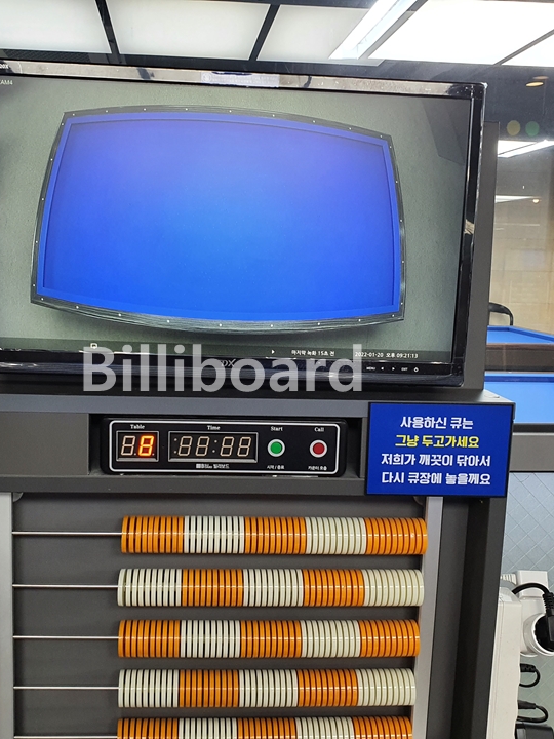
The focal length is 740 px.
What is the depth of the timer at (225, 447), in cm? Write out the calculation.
Edges: (106, 445), (344, 448)
Physical size ≈ 25.4 cm
Apparent size = √((344 − 106)² + (448 − 445)²) = 238 px
Distance from the camera = focal length × physical size / apparent size = 740 × 25.4 / 238 = 79.0 cm
